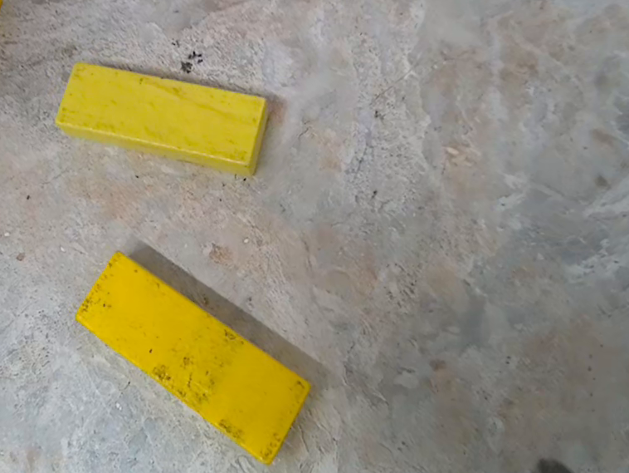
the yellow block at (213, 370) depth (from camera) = 20.9 centimeters
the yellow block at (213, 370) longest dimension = 9.1 centimeters
